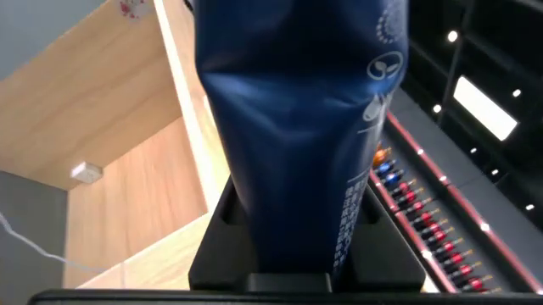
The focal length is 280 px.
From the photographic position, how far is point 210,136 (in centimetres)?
40.0

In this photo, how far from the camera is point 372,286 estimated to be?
65 mm

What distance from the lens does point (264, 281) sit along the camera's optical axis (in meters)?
0.07

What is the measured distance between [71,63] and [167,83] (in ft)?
0.99

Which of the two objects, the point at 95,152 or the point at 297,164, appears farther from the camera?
the point at 95,152

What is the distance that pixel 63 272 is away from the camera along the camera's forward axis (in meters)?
1.04

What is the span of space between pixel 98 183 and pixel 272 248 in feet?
4.67

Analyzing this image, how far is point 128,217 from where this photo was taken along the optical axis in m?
1.08

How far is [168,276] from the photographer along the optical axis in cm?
30.4

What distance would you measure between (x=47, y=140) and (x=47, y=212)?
30.0 centimetres

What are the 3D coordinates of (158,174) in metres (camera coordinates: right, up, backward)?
(-0.452, -0.093, -1.119)

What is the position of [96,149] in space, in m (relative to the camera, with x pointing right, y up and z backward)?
(-0.735, 0.009, -1.173)

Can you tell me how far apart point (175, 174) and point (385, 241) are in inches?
42.77

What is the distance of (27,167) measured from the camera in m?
1.11

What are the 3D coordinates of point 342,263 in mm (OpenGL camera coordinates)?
(18, -28, -70)

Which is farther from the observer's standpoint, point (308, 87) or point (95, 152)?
point (95, 152)

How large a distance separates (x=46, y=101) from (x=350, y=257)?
47.59 inches

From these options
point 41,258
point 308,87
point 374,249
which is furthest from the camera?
point 41,258

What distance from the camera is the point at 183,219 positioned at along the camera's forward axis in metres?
0.97

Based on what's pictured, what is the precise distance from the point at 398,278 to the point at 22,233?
4.431ft

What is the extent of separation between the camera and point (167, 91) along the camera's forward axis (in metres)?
1.10

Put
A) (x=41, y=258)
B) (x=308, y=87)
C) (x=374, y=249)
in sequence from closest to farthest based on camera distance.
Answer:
(x=308, y=87), (x=374, y=249), (x=41, y=258)
